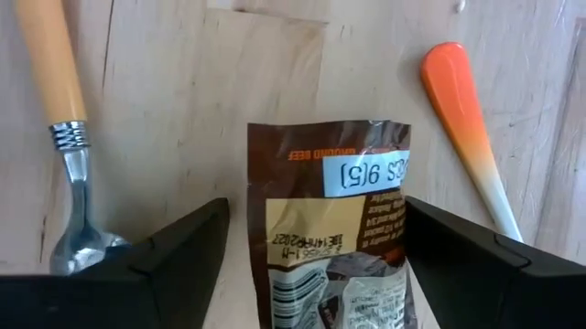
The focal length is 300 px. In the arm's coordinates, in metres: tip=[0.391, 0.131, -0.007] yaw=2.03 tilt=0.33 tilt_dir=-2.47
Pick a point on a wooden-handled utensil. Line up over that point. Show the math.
Wooden-handled utensil: pixel (50, 63)
Where the gripper would land: (320, 212)
Error right in the image ≈ -0.090 m
Error up in the image ≈ 0.051 m
Image right, in the arm's axes = (cos(yaw), sin(yaw)) = (cos(2.03), sin(2.03)) = (-0.443, 0.896)
Image up, in the arm's axes = (-sin(yaw), cos(yaw)) = (-0.896, -0.443)
Move = error right × image right + error up × image up = -0.090 × (-0.443, 0.896) + 0.051 × (-0.896, -0.443) = (-0.006, -0.103) m
New position = tip + move = (0.391, 0.131) + (-0.006, -0.103) = (0.385, 0.028) m
Distance to move = √((-0.006)² + (-0.103)²) = 0.103 m
Lined up before the move (within 0.02 m)? 0.103 ≥ 0.02, so no
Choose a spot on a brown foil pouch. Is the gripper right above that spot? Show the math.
Brown foil pouch: pixel (331, 239)
Where the gripper would land: (320, 212)
Error right in the image ≈ 0.003 m
Error up in the image ≈ 0.001 m
Image right, in the arm's axes = (cos(yaw), sin(yaw)) = (cos(2.03), sin(2.03)) = (-0.443, 0.896)
Image up, in the arm's axes = (-sin(yaw), cos(yaw)) = (-0.896, -0.443)
Move = error right × image right + error up × image up = 0.003 × (-0.443, 0.896) + 0.001 × (-0.896, -0.443) = (-0.002, 0.002) m
New position = tip + move = (0.391, 0.131) + (-0.002, 0.002) = (0.389, 0.133) m
Distance to move = √((-0.002)² + 0.002²) = 0.003 m
Lined up (within 0.02 m)? 0.003 < 0.02, so yes
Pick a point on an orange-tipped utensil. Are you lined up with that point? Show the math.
Orange-tipped utensil: pixel (465, 135)
Where the gripper would land: (320, 212)
Error right in the image ≈ 0.050 m
Error up in the image ≈ 0.028 m
Image right, in the arm's axes = (cos(yaw), sin(yaw)) = (cos(2.03), sin(2.03)) = (-0.443, 0.896)
Image up, in the arm's axes = (-sin(yaw), cos(yaw)) = (-0.896, -0.443)
Move = error right × image right + error up × image up = 0.050 × (-0.443, 0.896) + 0.028 × (-0.896, -0.443) = (-0.047, 0.032) m
New position = tip + move = (0.391, 0.131) + (-0.047, 0.032) = (0.344, 0.163) m
Distance to move = √((-0.047)² + 0.032²) = 0.057 m
Lined up (within 0.02 m)? 0.057 ≥ 0.02, so no
